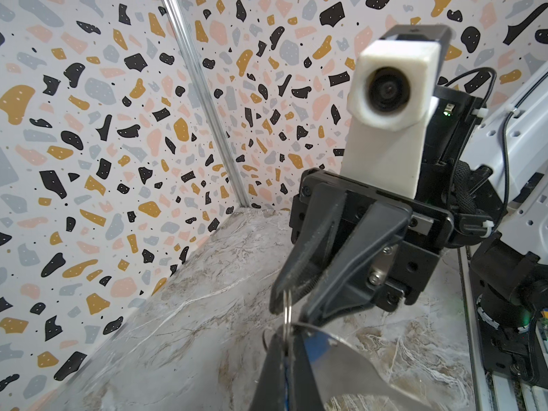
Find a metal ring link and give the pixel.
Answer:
(288, 312)

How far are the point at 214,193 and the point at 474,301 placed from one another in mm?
781

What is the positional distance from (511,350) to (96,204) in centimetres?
84.0

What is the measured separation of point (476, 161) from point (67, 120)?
0.723m

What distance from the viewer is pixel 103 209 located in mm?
581

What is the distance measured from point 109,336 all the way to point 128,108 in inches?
21.62

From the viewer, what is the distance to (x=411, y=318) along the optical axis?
40.8cm

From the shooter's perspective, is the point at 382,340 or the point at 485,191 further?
the point at 382,340

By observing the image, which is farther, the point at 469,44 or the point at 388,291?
the point at 469,44

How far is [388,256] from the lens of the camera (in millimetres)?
133

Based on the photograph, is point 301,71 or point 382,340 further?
point 301,71

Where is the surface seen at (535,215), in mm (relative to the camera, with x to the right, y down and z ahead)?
(325, 11, 271)

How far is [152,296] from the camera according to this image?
0.659 metres

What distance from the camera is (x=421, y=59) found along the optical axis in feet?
0.313

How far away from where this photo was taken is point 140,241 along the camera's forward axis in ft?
2.141

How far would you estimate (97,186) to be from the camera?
57.1cm

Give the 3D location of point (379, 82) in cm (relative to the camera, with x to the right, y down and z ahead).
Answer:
(5.2, -5.6, 11.3)

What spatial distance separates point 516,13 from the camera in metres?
0.415
